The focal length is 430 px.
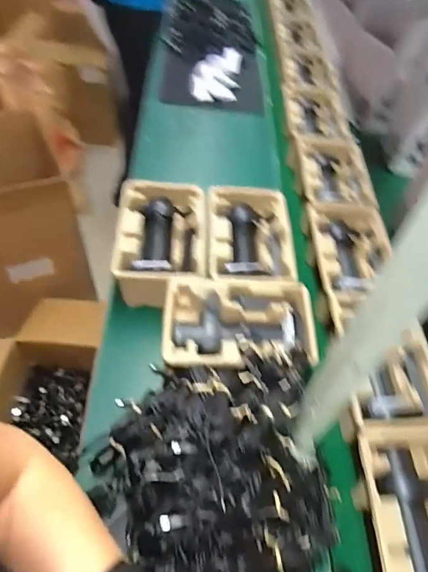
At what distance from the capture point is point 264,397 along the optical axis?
58.9cm

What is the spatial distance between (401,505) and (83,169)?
171.0 centimetres

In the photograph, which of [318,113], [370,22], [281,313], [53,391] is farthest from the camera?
[53,391]

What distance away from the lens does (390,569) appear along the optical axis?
0.483 meters

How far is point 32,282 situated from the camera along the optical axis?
1415 millimetres

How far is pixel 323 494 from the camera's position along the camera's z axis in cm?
59.3

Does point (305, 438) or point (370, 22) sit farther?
point (370, 22)

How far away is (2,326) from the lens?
4.797ft

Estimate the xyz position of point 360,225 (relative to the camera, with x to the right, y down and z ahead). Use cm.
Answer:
(30.6, -12.6, 85.4)

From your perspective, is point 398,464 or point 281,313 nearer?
point 398,464

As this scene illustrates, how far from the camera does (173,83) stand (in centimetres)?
119.0

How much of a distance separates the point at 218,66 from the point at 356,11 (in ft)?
1.379

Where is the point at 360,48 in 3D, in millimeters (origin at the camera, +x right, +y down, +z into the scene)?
(467, -757, 1300)

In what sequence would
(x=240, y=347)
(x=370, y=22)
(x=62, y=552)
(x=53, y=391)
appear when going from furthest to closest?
(x=53, y=391)
(x=370, y=22)
(x=240, y=347)
(x=62, y=552)

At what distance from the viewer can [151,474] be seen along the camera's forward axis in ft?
1.738

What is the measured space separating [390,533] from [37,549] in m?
0.387

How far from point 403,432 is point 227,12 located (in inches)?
63.88

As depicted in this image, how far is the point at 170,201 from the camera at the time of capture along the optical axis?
2.659ft

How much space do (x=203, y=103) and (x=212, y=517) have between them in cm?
104.7

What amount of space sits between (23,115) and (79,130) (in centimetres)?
62.4

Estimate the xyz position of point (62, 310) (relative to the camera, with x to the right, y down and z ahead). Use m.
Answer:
(-0.440, 0.071, 1.320)

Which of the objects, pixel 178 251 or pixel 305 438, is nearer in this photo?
pixel 305 438

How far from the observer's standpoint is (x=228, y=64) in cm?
126.5
